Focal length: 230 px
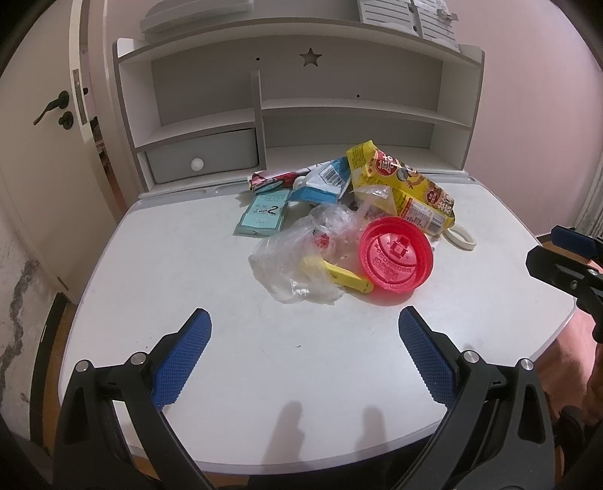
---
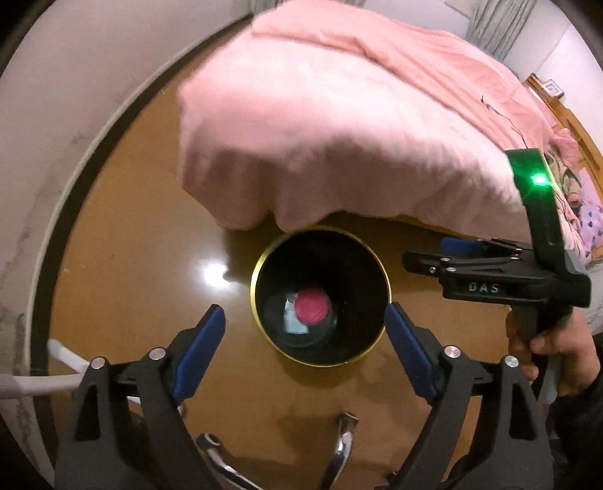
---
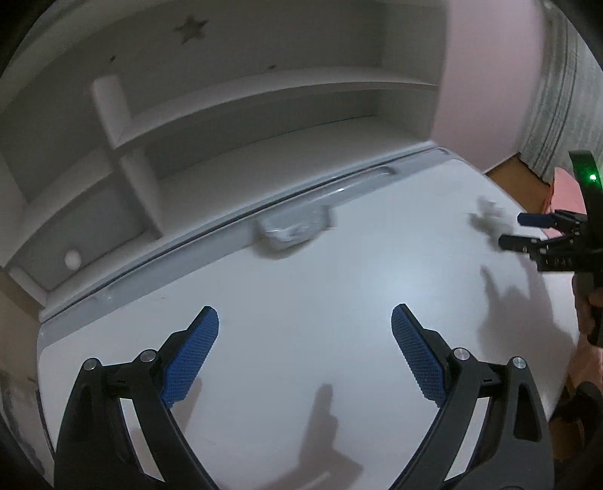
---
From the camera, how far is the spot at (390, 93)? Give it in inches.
15
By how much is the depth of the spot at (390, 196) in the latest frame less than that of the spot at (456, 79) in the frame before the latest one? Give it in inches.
17
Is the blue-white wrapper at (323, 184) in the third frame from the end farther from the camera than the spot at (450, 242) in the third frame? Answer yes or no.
Yes
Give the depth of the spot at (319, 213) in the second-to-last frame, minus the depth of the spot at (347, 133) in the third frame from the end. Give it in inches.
-5
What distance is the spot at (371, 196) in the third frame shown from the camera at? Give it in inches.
11
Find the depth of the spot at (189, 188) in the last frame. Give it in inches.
12
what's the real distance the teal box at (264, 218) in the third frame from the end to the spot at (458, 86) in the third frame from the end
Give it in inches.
22
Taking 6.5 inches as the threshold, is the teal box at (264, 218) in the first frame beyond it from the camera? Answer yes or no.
Yes
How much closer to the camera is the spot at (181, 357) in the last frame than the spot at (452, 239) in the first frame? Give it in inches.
8
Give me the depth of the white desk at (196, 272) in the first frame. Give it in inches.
10
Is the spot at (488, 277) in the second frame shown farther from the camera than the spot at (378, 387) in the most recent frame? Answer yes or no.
No
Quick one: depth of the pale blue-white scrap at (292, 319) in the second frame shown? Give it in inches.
20
